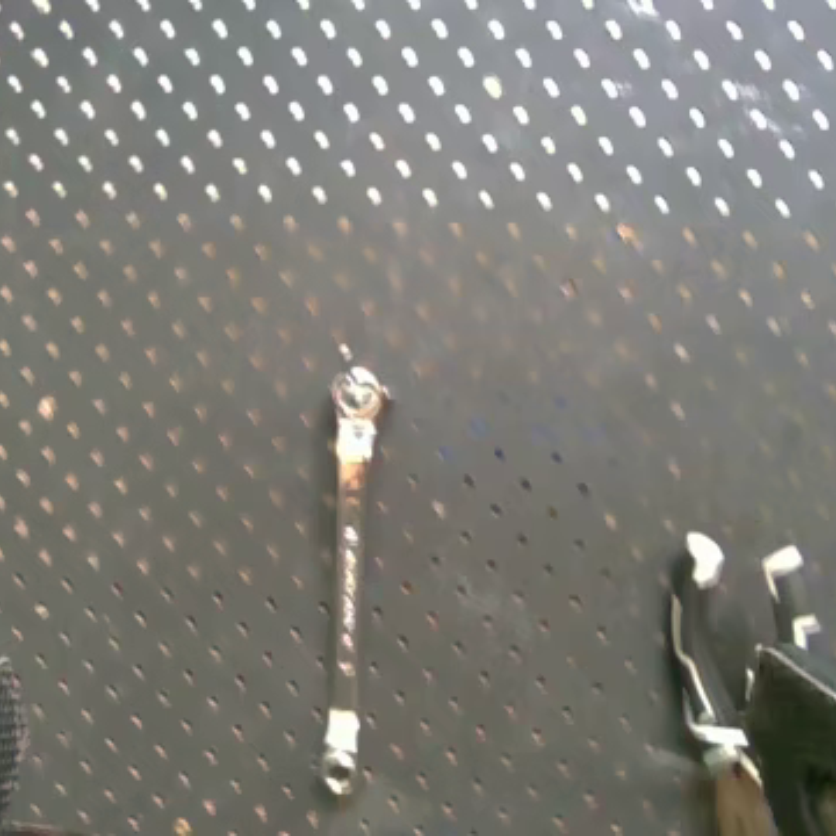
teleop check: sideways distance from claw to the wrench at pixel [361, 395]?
1.9 cm left

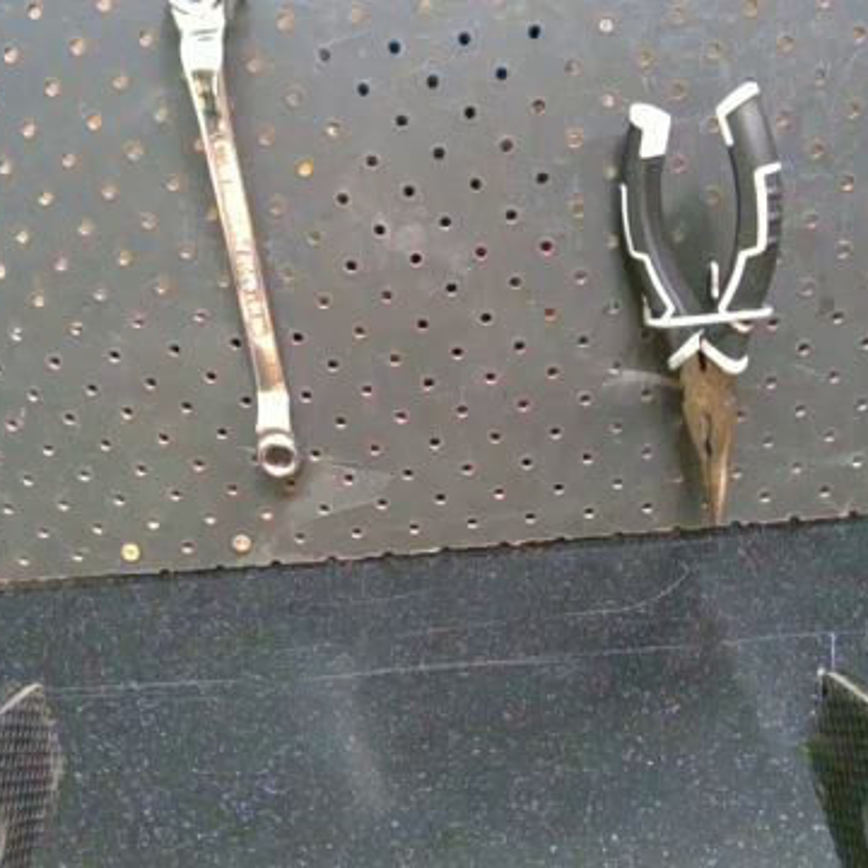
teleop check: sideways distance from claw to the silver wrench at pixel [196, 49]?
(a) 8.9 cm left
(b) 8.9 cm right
(a) 8.9 cm left

